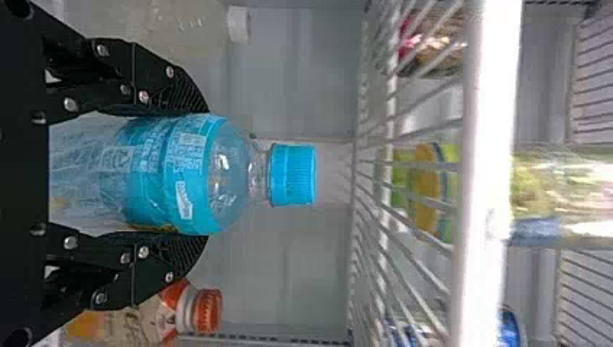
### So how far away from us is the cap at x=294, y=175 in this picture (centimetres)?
~15.5 centimetres

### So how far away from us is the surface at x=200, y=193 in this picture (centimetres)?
~14.0 centimetres

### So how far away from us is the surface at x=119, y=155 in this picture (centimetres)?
~14.1 centimetres

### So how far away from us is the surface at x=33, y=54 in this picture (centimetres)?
~8.4 centimetres

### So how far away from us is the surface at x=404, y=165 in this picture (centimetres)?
~19.2 centimetres

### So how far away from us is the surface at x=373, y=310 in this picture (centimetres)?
~28.0 centimetres

